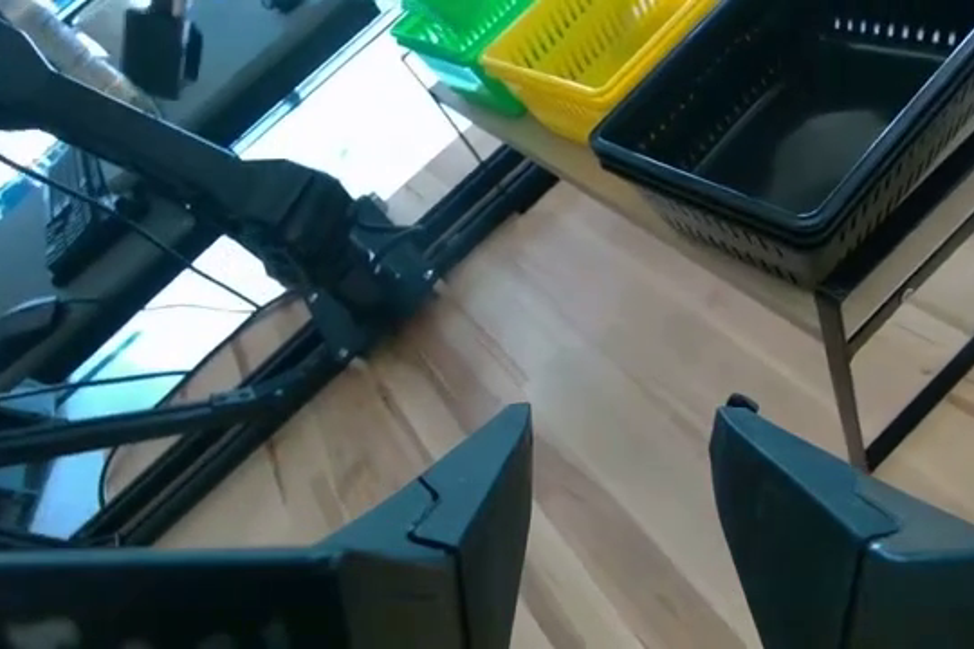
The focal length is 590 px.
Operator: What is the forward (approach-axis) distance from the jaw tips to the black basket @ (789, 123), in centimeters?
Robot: roughly 21.1 centimeters
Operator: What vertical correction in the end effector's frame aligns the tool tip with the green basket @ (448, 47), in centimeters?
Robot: up: 9.2 centimeters
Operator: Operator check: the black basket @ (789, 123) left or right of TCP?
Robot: right
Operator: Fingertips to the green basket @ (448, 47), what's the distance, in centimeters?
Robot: roughly 35.1 centimeters
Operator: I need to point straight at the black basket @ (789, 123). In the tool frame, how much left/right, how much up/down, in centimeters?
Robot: right: 9.7 centimeters and up: 4.8 centimeters
